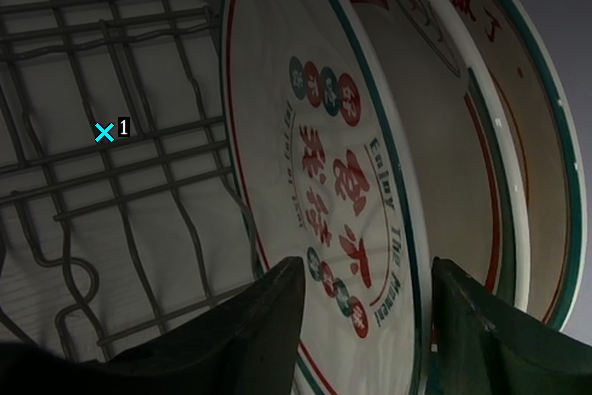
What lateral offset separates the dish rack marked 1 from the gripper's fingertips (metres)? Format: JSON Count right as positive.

{"right_m": -0.147}

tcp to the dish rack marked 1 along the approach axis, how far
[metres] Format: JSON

{"result_m": 0.120}

